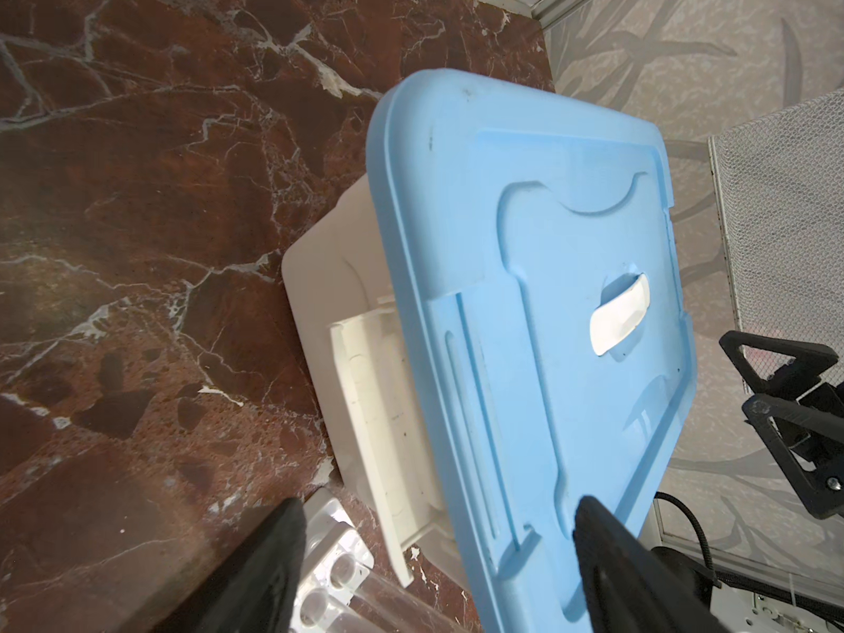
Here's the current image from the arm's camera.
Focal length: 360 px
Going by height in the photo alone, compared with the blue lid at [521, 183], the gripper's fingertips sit lower.
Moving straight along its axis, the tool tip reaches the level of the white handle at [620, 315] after 135 mm.
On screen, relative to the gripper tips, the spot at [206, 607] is lower.
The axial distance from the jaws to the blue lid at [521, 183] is 104 mm.
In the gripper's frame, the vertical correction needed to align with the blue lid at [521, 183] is 66 mm up.
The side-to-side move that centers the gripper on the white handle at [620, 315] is 114 mm right.
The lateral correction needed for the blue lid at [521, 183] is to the right.
